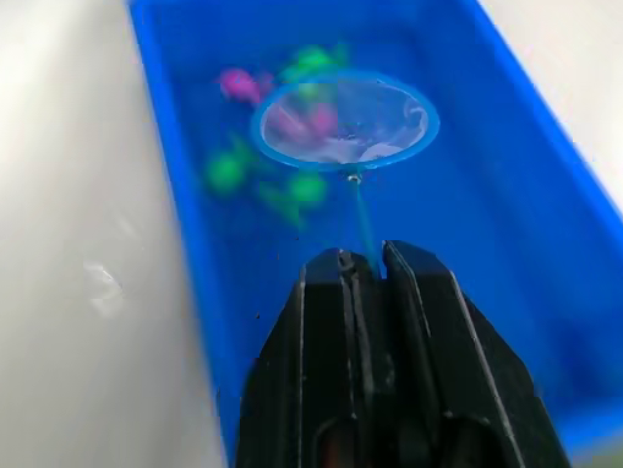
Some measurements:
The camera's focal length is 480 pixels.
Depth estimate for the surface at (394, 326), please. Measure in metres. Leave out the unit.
0.070
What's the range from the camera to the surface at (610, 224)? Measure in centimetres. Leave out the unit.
20.1
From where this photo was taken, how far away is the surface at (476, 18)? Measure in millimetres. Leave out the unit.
243
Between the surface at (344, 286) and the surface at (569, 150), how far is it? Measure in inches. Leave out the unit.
7.4
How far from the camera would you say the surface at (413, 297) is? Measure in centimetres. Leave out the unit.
6.9
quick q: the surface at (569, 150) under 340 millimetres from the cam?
yes
